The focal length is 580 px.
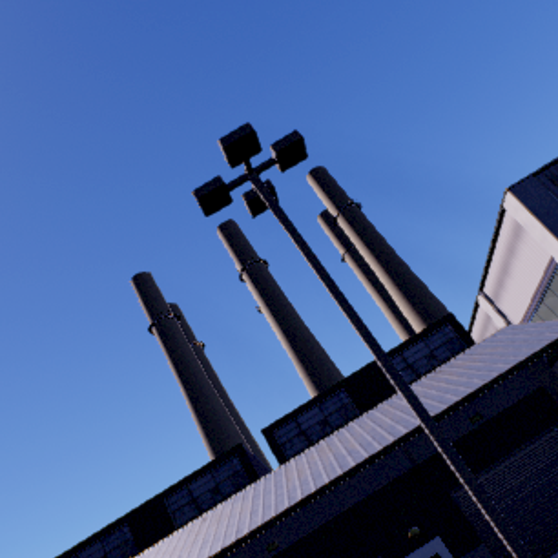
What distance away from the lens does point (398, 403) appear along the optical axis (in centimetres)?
2245

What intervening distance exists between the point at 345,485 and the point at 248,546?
449 cm

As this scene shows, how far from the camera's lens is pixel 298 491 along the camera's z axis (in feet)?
61.2

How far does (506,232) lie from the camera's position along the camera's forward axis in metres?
21.3

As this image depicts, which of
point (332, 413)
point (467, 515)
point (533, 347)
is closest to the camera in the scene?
point (533, 347)

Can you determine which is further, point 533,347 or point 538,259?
point 538,259

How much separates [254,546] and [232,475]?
4.83m

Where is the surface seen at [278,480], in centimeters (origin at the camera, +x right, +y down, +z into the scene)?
(-6, 761, 2184)

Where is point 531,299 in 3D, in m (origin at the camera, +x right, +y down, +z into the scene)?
(9.61, 0.84, 22.44)

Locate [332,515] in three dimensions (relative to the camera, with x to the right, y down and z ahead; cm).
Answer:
(209, 931, 2283)

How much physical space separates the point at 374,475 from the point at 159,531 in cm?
1069

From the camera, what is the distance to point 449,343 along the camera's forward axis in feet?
92.5

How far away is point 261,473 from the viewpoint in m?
28.5

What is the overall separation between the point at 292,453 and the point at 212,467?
12.8 ft

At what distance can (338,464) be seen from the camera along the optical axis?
62.4 feet

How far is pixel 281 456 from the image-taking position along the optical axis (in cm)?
2717

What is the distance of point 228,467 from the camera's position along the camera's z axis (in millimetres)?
27546

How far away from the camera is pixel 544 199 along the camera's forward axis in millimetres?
18793

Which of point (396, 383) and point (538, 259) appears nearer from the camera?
point (396, 383)

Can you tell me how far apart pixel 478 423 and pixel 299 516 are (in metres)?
8.01

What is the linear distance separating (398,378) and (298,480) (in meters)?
12.1

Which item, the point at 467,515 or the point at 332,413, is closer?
the point at 467,515

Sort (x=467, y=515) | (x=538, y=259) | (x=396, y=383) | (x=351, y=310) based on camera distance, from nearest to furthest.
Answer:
(x=396, y=383)
(x=351, y=310)
(x=538, y=259)
(x=467, y=515)
